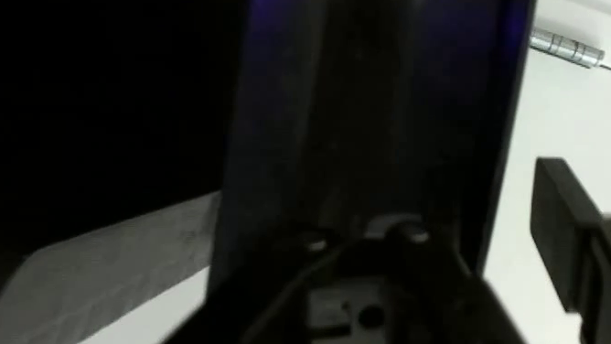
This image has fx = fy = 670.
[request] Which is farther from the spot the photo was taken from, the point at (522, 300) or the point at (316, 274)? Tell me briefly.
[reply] The point at (522, 300) is farther.
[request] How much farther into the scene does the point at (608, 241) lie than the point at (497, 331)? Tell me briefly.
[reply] Estimated 29 mm.
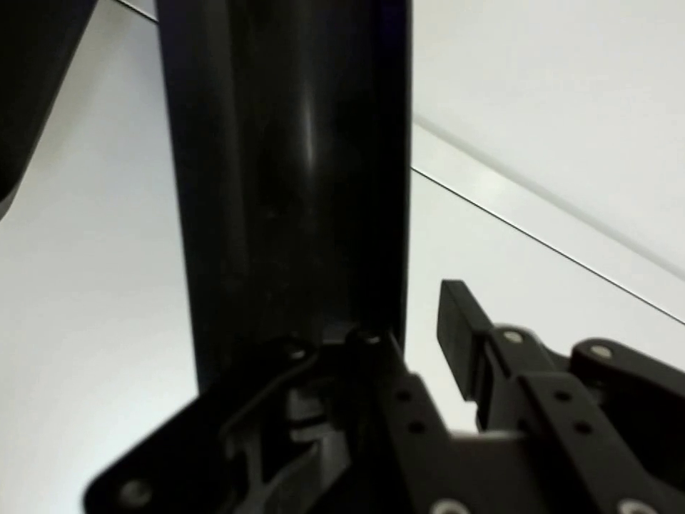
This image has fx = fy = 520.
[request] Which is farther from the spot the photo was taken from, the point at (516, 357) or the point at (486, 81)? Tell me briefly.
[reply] The point at (486, 81) is farther.
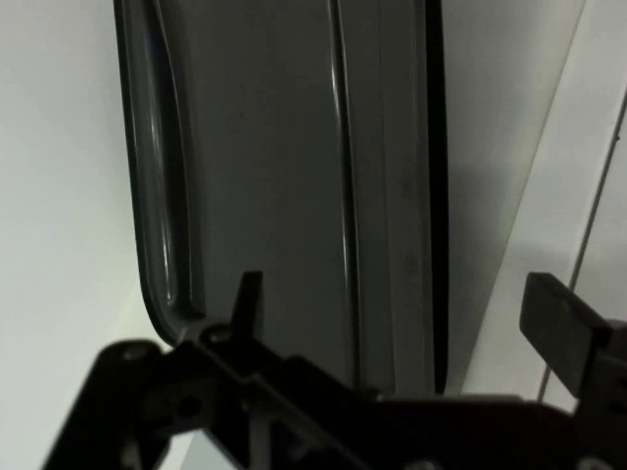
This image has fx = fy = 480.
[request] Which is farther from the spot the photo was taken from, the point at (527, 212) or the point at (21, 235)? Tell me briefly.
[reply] The point at (21, 235) is farther.
